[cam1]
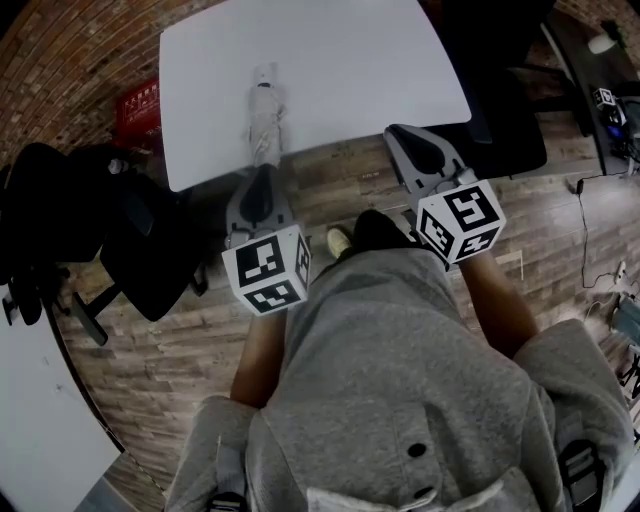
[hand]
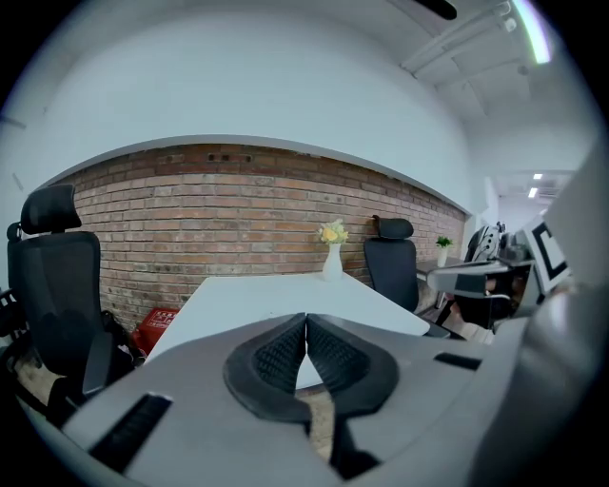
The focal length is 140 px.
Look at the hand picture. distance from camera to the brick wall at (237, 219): 70 centimetres
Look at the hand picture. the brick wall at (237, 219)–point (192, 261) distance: 34 centimetres
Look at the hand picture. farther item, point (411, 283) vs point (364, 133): point (411, 283)
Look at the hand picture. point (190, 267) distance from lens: 66 centimetres
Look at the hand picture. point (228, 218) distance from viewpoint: 69 centimetres
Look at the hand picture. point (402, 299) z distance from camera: 83 centimetres
